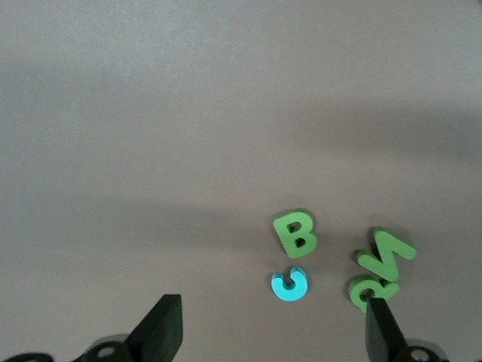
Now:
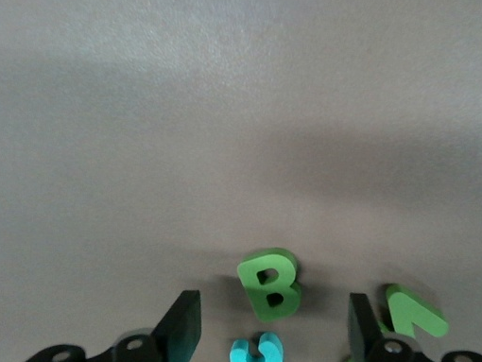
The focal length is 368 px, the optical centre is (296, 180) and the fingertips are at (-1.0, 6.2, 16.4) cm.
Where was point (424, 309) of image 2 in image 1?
[400, 241]
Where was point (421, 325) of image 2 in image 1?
[397, 252]
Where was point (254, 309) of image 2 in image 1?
[286, 249]
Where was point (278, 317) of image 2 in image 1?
[302, 253]
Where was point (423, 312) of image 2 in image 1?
[399, 243]
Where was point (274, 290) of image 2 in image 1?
[299, 236]
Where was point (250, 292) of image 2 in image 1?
[283, 238]
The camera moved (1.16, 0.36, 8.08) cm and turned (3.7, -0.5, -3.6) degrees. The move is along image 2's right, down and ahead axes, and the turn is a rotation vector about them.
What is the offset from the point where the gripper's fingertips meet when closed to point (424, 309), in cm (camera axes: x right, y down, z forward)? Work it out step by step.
Same point in image 1: (400, 241)
Lens distortion: small
With the camera's turn undone = (400, 241) rotated by (-3.7, 0.5, 3.6) degrees = (400, 273)
Disparity in y = 273 - 309 = -36 px
Pixels from centre = 273 - 180 = 93 px
Depth = (focal length · move down - pixels from centre · move ahead) / disparity = (368 · 0.36 - 93 · 8.08) / (-36) = (132.48 - 751.44) / (-36) = -618.96 / (-36) = 17.2 cm
Right of the camera = (x - centre x) · depth / focal length = (424 - 296) · 17.2 / 368 = 6.0 cm
Down from the camera = (y - centre y) · depth / focal length = (309 - 180) · 17.2 / 368 = 6.0 cm
From the fingertips = (right, down, depth) - fingertips = (6.0, 6.0, 17.2) - (-1.0, 6.2, 16.4) = (7.0, -0.2, 0.8) cm
Between the fingers? no
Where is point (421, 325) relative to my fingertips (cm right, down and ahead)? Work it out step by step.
Same point in image 1: (397, 252)
Lens distortion: small
With the camera's turn undone = (397, 252) rotated by (-3.7, 0.5, 3.6) degrees = (396, 284)
Disparity in y = 284 - 325 = -41 px
Pixels from centre = 284 - 180 = 104 px
Depth = (focal length · move down - pixels from centre · move ahead) / disparity = (368 · 0.36 - 104 · 8.08) / (-41) = (132.48 - 840.32) / (-41) = -707.84 / (-41) = 17.3 cm
Right of the camera = (x - centre x) · depth / focal length = (421 - 296) · 17.3 / 368 = 5.9 cm
Down from the camera = (y - centre y) · depth / focal length = (325 - 180) · 17.3 / 368 = 6.8 cm
From the fingertips = (right, down, depth) - fingertips = (5.9, 6.8, 17.3) - (-1.0, 6.2, 16.4) = (6.9, 0.6, 0.9) cm
Between the fingers? no
